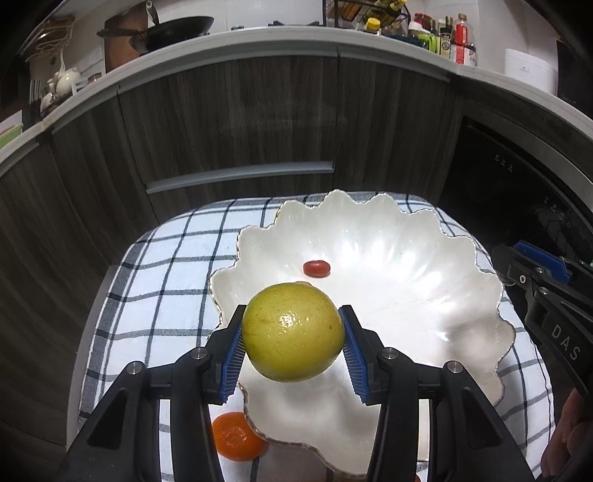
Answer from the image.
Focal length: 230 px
(1) What depth would a depth sensor at the camera report for the blue-checked cloth at [167, 267], in cm?
Solution: 27.4 cm
(2) How much is the distance from the blue-checked cloth at [167, 267] to the orange mandarin at [237, 441], in cm?
Solution: 23.4 cm
(3) What's the camera depth reading for the large yellow-green citrus fruit at [293, 332], in cm?
Solution: 8.3 cm
(4) Depth reading at the white scalloped bowl at [463, 297], in cm?
Solution: 19.8 cm
(5) Measure the straight-line distance from the white scalloped bowl at [463, 297] to the surface at [288, 224]. In cm, please.
Solution: 21.8 cm
